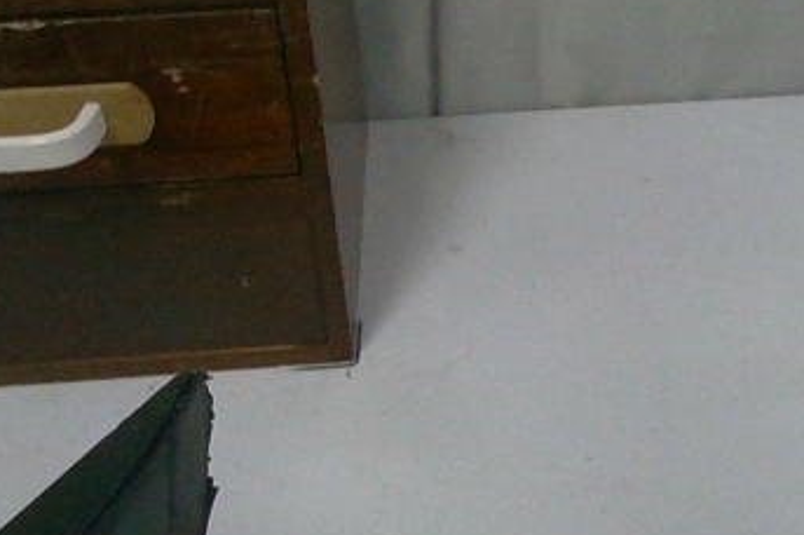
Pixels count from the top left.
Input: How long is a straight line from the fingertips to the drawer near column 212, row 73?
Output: 12.9 inches
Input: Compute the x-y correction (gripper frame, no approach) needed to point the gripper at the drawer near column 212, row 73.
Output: left 4.8 inches, down 3.7 inches
